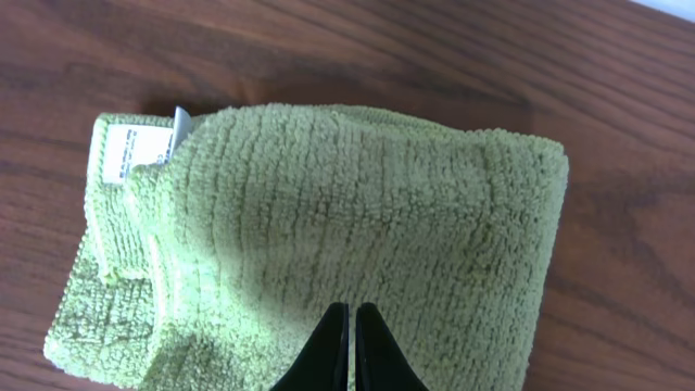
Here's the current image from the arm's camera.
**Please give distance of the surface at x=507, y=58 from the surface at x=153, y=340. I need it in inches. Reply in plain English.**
Straight-line distance, the surface at x=507, y=58 to the surface at x=153, y=340: 7.4 inches.

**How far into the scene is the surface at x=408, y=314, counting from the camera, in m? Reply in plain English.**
The surface at x=408, y=314 appears at a camera distance of 0.119 metres.

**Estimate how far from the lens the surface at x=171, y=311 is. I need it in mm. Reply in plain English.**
Relative to the camera, the surface at x=171, y=311 sits at a depth of 124 millimetres.

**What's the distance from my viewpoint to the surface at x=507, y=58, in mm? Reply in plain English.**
Measured from the camera, the surface at x=507, y=58 is 162 millimetres away.

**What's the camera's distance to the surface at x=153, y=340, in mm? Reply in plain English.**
From the lens, the surface at x=153, y=340 is about 126 millimetres away.

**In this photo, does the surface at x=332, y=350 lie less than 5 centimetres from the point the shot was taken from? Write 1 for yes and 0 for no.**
0

